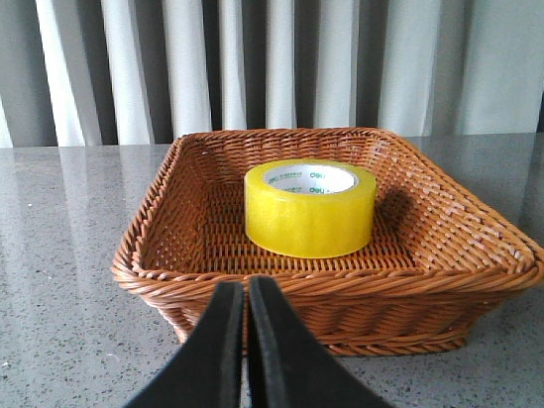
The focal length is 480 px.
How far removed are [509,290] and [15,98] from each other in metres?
0.742

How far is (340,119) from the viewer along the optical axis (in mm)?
779

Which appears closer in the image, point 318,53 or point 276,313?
point 276,313

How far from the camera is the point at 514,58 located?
743 millimetres

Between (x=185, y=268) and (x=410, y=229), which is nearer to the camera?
(x=185, y=268)

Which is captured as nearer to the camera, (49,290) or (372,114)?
(49,290)

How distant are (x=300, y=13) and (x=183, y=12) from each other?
6.87 inches

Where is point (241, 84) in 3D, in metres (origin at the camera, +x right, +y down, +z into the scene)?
(-0.048, -0.186, 0.752)

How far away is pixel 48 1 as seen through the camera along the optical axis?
0.674m

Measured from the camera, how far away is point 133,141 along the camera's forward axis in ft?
2.536

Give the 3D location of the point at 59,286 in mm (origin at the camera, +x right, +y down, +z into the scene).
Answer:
(-165, 64, 376)

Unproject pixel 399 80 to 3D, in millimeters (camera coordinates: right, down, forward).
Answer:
(195, -189, 747)

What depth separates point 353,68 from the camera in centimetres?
74.6

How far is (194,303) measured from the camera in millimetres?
253

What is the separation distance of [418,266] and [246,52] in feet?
1.574

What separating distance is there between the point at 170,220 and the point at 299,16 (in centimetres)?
47.5

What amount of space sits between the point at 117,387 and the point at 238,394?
0.712ft

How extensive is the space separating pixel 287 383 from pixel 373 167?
48.9cm

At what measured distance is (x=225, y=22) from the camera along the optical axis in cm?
71.4

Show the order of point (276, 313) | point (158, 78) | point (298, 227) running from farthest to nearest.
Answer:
point (158, 78) > point (298, 227) > point (276, 313)

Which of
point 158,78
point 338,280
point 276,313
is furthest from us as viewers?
point 158,78

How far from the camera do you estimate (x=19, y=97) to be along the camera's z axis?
746 millimetres

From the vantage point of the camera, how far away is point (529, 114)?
2.557ft
